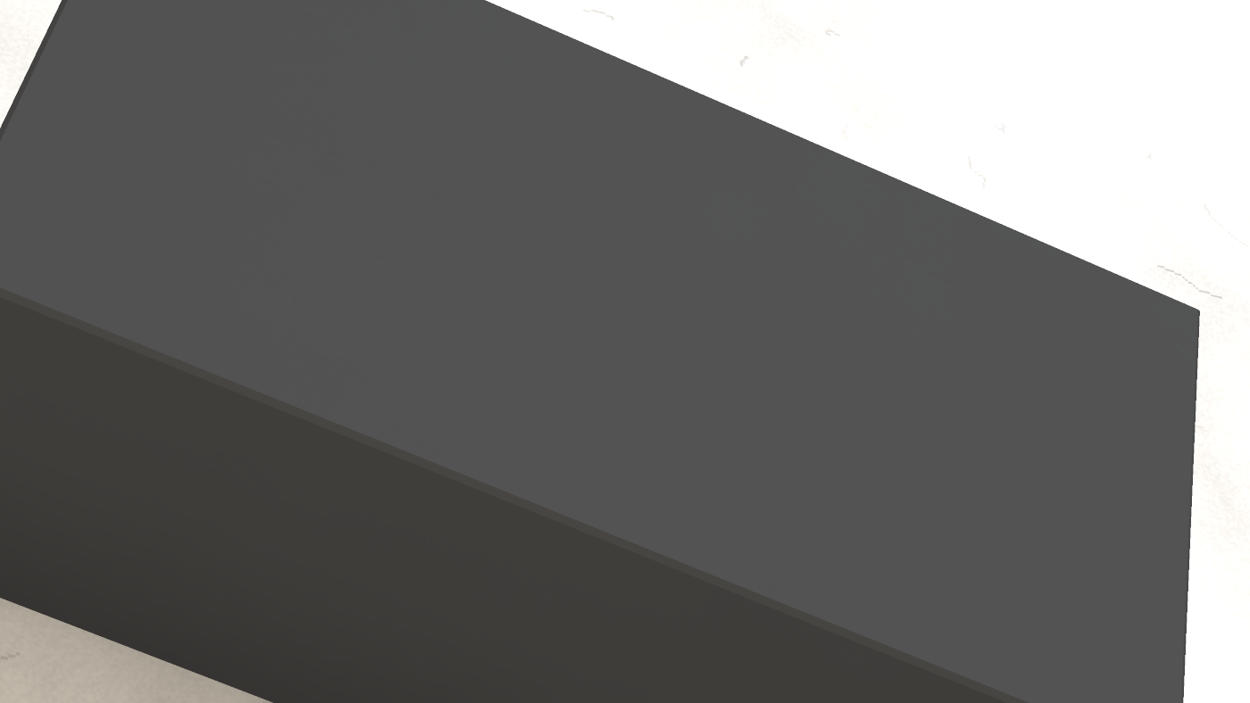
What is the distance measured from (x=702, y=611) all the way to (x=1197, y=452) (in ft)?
0.572

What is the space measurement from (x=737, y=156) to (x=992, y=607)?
0.082 m

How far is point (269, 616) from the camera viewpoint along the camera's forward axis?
1.345 ft

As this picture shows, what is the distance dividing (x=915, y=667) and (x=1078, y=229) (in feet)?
0.621

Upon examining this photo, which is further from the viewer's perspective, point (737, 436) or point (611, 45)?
point (611, 45)

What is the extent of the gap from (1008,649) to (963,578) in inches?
0.47

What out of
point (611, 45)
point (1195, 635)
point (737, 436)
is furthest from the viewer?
point (611, 45)

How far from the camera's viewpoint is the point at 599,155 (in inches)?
16.96

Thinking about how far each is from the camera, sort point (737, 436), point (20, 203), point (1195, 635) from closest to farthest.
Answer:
1. point (20, 203)
2. point (737, 436)
3. point (1195, 635)

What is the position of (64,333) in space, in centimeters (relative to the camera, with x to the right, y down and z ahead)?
(-7.2, -0.2, 37.5)

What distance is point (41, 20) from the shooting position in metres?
0.492

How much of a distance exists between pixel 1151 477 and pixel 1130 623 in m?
0.029

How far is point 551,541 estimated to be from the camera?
1.274 feet

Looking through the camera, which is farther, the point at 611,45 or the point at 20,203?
the point at 611,45

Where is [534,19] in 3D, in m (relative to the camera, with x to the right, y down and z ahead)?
(-0.017, -0.062, 0.541)

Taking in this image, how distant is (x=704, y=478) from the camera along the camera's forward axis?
0.399m

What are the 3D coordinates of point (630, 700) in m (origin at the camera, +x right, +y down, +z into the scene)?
(0.001, 0.049, 0.410)

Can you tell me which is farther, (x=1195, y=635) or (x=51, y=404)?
(x=1195, y=635)

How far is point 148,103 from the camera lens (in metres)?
0.402

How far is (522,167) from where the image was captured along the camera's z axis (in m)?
0.423

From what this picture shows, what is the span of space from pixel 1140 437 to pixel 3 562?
0.169 meters

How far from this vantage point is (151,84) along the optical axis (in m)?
0.404

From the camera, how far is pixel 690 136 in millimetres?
441
